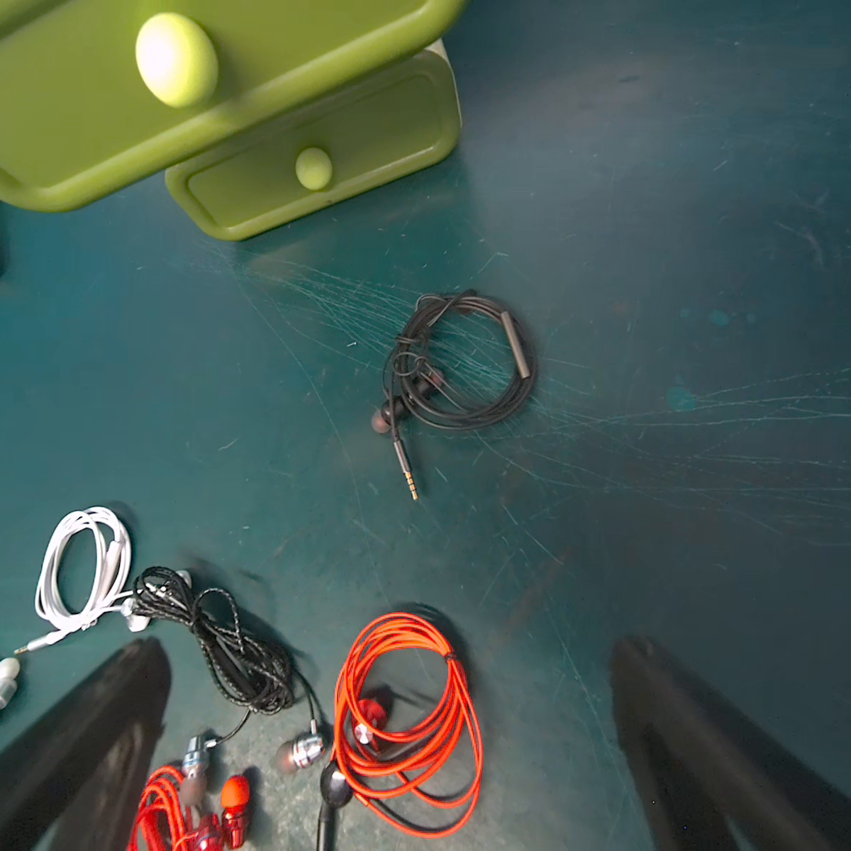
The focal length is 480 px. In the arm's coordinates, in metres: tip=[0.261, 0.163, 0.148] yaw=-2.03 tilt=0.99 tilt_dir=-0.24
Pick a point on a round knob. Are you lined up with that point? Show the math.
Round knob: pixel (176, 57)
Going straight down, the gripper lands at: (474, 678)
Error right in the picture ≈ -0.053 m
Error up in the picture ≈ 0.155 m
Picture right, in the arm's axes = (cos(yaw), sin(yaw)) = (cos(-2.03), sin(-2.03)) = (-0.443, -0.896)
Picture up, in the arm's axes = (-sin(yaw), cos(yaw)) = (0.896, -0.443)
Move = error right * picture right + error up * picture up = -0.053 * (-0.443, -0.896) + 0.155 * (0.896, -0.443) = (0.162, -0.021) m
New position = tip + move = (0.261, 0.163) + (0.162, -0.021) = (0.423, 0.142) m
Length of the move = sqrt(0.162^2 + (-0.021)^2) = 0.163 m
Lined up (within 0.02 m)? 0.163 >= 0.02, so no
